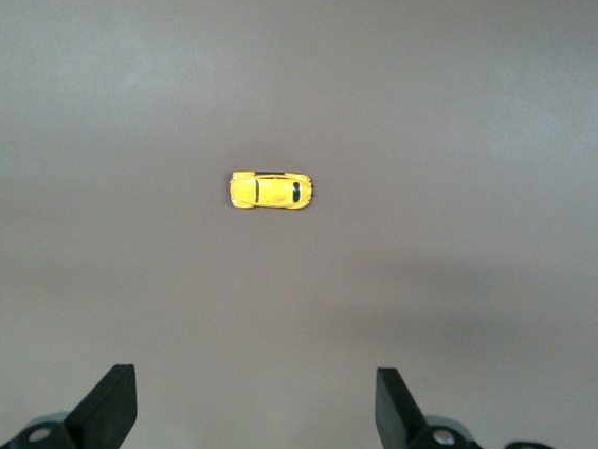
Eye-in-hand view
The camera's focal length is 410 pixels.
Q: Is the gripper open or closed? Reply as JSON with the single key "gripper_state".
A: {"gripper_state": "open"}
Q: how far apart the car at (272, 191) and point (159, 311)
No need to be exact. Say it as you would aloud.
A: twenty-five centimetres
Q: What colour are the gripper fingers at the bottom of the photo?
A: The gripper fingers are black.
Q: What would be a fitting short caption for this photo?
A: Toy car on a plain surface
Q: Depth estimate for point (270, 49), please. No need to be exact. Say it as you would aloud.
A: fifty-two centimetres
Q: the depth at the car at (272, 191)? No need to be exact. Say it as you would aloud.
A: fifty-two centimetres
